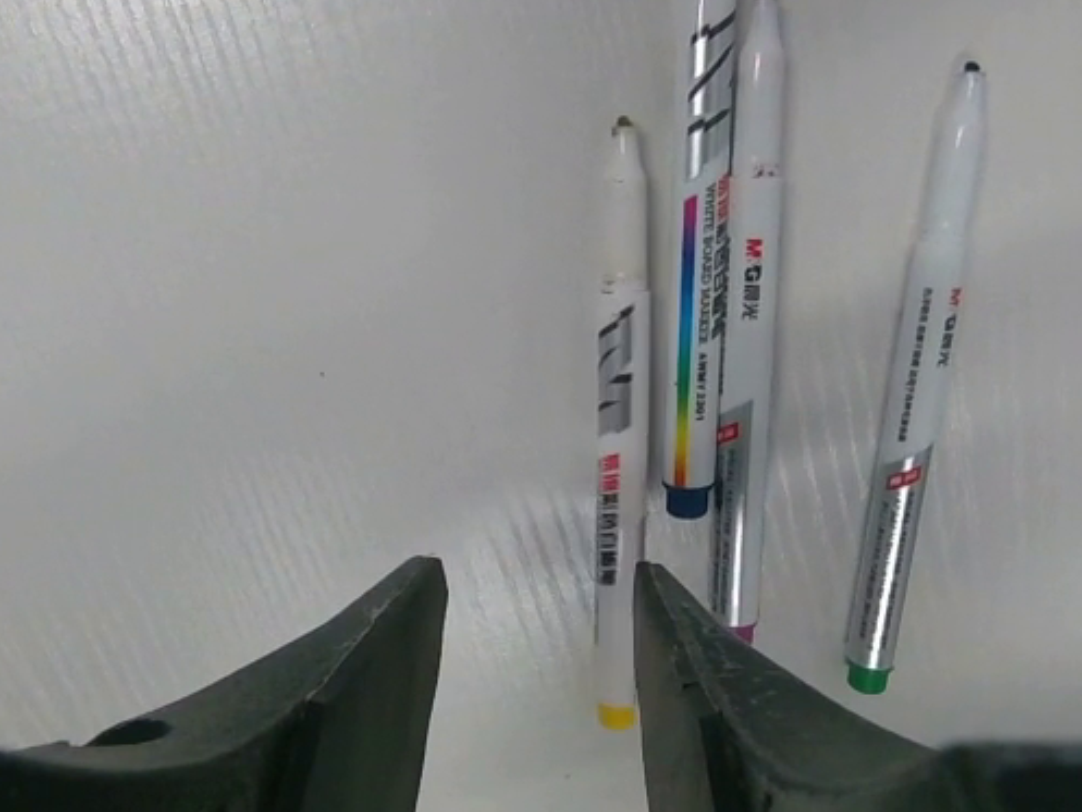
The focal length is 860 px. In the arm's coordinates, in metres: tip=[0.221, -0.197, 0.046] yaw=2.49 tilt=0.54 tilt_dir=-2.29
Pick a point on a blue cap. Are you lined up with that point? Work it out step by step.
Blue cap: at (686, 501)
Going straight down, the gripper lands at: (572, 505)
Gap right in the picture ≈ 0.024 m
Gap up in the picture ≈ 0.003 m
Picture right, in the arm's axes = (cos(yaw), sin(yaw)) = (cos(2.49), sin(2.49)) = (-0.795, 0.606)
Picture up, in the arm's axes = (-sin(yaw), cos(yaw)) = (-0.606, -0.795)
Move = gap right × picture right + gap up × picture up = 0.024 × (-0.795, 0.606) + 0.003 × (-0.606, -0.795) = (-0.021, 0.012) m
Target = tip + move = (0.221, -0.197) + (-0.021, 0.012) = (0.200, -0.185) m
Length of the move = √((-0.021)² + 0.012²) = 0.024 m
Lined up (within 0.02 m)? 0.024 ≥ 0.02, so no
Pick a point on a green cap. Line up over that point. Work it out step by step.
Green cap: at (869, 680)
Going straight down, the gripper lands at: (572, 505)
Gap right in the picture ≈ 0.067 m
Gap up in the picture ≈ -0.041 m
Picture right, in the arm's axes = (cos(yaw), sin(yaw)) = (cos(2.49), sin(2.49)) = (-0.795, 0.606)
Picture up, in the arm's axes = (-sin(yaw), cos(yaw)) = (-0.606, -0.795)
Move = gap right × picture right + gap up × picture up = 0.067 × (-0.795, 0.606) + (-0.041) × (-0.606, -0.795) = (-0.028, 0.073) m
Target = tip + move = (0.221, -0.197) + (-0.028, 0.073) = (0.193, -0.124) m
Length of the move = √((-0.028)² + 0.073²) = 0.078 m
Lined up before moving (within 0.02 m)? 0.078 ≥ 0.02, so no
